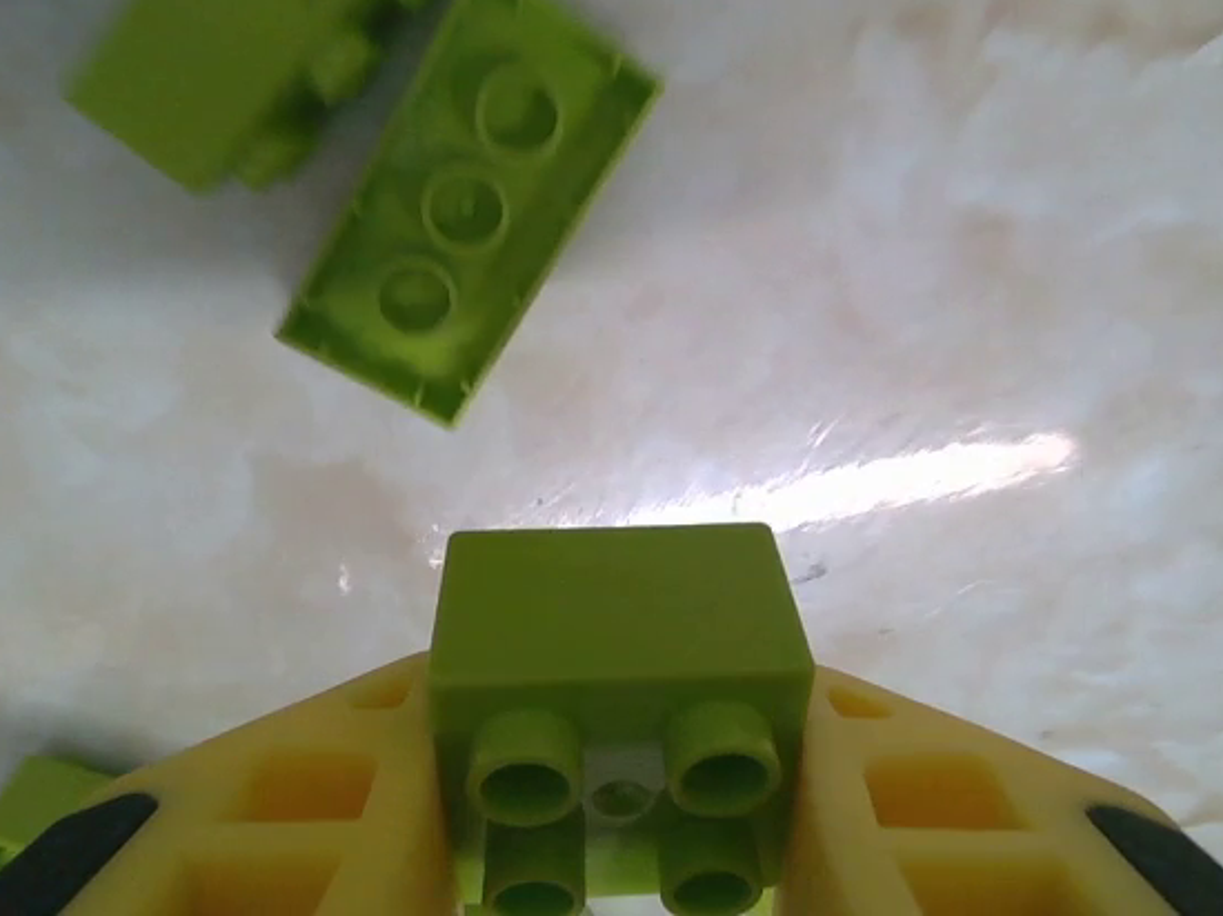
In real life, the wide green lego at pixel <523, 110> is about 6 cm long.
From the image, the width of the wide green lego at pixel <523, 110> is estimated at 3 cm.
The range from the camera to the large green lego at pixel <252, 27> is 10 cm.
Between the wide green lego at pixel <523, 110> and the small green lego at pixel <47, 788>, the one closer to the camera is the wide green lego.
